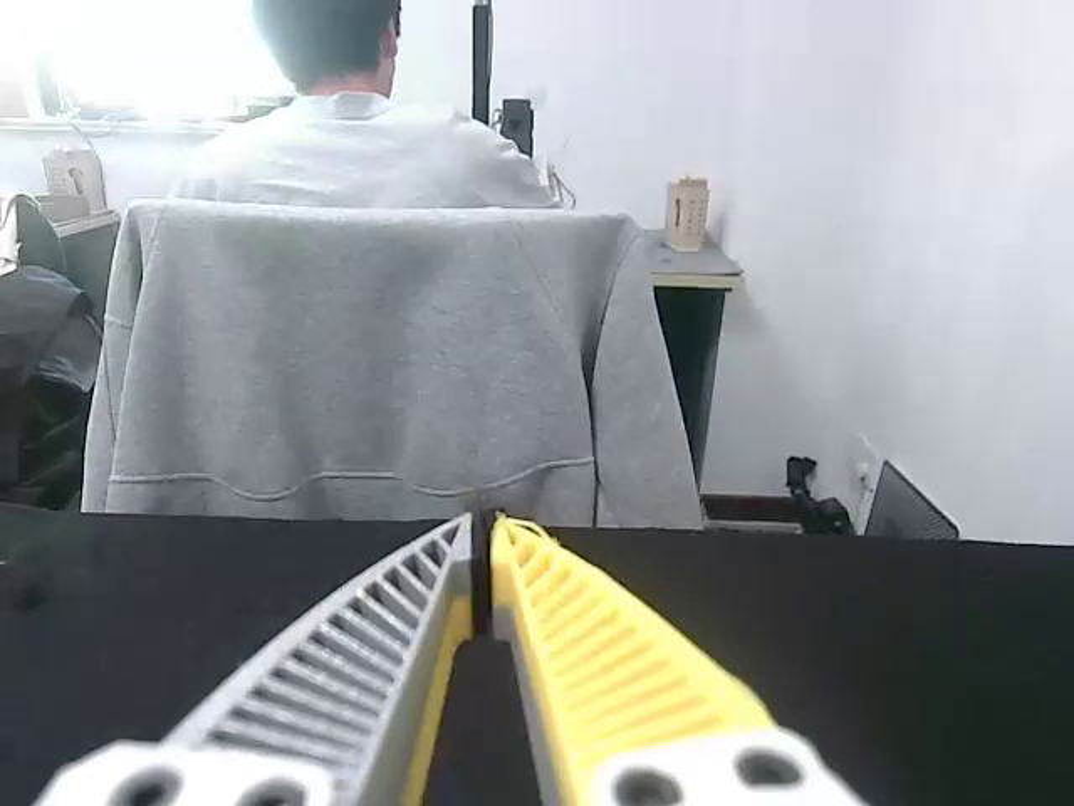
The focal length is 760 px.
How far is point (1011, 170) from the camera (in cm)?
123.1
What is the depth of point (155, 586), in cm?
54.9
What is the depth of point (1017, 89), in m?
1.217
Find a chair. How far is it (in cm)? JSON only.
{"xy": [370, 355], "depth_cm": 72.5}
